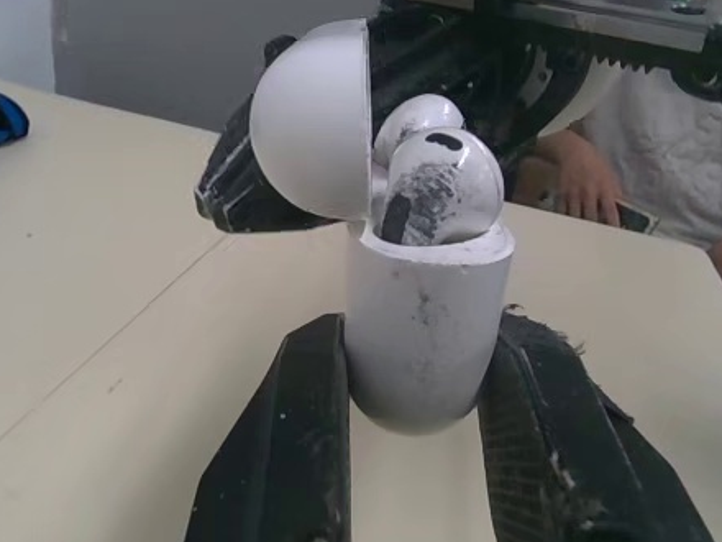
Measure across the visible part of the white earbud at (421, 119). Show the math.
Actual size ≈ 1.1 cm
Edges: (374, 146), (453, 103)
Size in the image = √((453 − 374)² + (146 − 103)²) = 90 px
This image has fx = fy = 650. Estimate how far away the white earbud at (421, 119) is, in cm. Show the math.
Depth = focal length × actual size / size in the image = 650 × 1.1 / 90 = 7.9 cm
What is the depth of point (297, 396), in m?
0.070
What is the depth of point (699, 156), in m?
0.872
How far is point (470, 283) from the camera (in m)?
0.071
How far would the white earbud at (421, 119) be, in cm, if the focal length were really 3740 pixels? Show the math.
Depth = focal length × actual size / size in the image = 3740 × 1.1 / 90 = 45.7 cm
